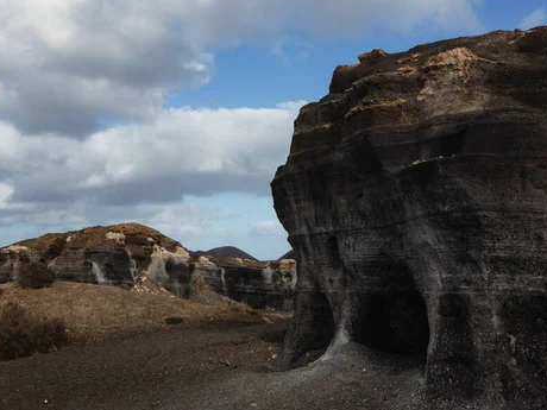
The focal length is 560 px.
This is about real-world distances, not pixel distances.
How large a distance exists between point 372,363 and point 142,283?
20.2 meters

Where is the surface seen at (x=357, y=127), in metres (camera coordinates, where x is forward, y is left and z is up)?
(10.93, -1.62, 1.49)

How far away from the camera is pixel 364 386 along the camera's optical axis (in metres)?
9.42

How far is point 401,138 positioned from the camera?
10026 millimetres

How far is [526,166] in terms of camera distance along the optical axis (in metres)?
8.35

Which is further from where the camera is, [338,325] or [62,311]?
[62,311]

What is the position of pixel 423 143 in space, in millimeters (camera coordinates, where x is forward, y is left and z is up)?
(9691, -2576, 1058)

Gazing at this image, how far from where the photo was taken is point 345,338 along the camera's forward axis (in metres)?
11.5

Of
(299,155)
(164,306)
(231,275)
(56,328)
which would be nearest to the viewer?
(299,155)

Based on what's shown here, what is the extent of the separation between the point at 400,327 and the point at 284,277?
2437 cm

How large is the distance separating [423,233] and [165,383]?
6.60 meters

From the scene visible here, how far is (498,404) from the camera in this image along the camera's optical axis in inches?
301

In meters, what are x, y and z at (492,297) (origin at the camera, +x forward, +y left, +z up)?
(8.26, -3.21, -1.36)

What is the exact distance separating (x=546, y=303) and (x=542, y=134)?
2.47 meters

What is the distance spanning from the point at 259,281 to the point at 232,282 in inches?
67.5

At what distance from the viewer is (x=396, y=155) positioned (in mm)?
10079

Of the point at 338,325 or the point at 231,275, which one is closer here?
the point at 338,325

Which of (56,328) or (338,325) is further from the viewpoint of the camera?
(56,328)

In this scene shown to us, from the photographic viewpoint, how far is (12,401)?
12.0 m

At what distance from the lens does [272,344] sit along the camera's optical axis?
16.7 m

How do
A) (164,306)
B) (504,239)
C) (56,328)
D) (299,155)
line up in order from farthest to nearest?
(164,306) > (56,328) > (299,155) > (504,239)

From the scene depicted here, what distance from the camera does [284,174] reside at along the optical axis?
13679 mm

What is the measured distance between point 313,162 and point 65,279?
63.9ft
